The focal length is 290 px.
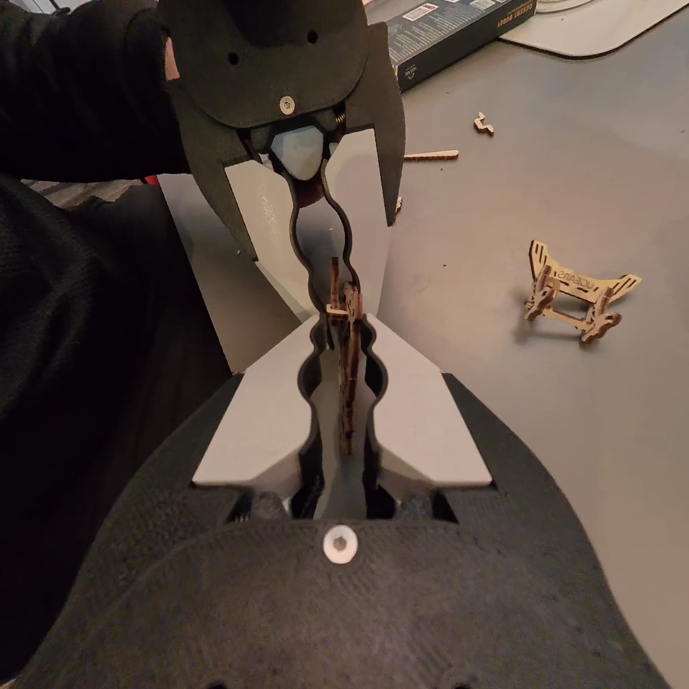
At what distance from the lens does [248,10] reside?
0.336 feet

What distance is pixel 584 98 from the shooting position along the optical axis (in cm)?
23.6

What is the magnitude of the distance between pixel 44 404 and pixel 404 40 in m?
0.434

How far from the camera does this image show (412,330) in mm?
183

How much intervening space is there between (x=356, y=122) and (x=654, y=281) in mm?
180

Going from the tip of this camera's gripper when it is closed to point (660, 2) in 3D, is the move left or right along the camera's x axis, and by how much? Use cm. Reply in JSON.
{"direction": "right", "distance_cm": 28.4}

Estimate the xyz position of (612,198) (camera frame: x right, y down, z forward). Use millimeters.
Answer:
(175, -95, 189)

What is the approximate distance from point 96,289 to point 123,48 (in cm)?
14.3

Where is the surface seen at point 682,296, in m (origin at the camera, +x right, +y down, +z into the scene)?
(0.178, -0.025, 0.153)

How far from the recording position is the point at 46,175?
237 mm

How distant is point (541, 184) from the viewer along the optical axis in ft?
0.682

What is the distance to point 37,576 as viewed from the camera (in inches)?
7.16

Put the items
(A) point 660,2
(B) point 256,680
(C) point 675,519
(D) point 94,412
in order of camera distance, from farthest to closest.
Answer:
(A) point 660,2, (D) point 94,412, (C) point 675,519, (B) point 256,680

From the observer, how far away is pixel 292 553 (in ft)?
0.157

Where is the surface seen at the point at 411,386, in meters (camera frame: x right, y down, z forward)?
(0.021, 0.013, 0.089)

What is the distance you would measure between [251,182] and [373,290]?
75 millimetres

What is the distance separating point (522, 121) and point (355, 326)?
0.830 ft

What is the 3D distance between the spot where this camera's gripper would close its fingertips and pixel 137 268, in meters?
0.234

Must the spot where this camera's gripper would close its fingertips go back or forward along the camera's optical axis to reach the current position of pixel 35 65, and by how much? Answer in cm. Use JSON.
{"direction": "forward", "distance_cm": 2.5}

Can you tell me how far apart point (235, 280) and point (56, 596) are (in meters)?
0.241

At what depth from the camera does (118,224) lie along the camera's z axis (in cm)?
32.0

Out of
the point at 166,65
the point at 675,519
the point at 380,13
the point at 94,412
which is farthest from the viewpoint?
the point at 380,13

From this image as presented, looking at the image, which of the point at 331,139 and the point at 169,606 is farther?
the point at 331,139

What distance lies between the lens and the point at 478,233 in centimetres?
20.3

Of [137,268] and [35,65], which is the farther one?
[137,268]

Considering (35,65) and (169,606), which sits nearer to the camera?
(169,606)

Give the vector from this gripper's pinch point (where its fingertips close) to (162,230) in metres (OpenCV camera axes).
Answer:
(-0.194, -0.106, 0.155)
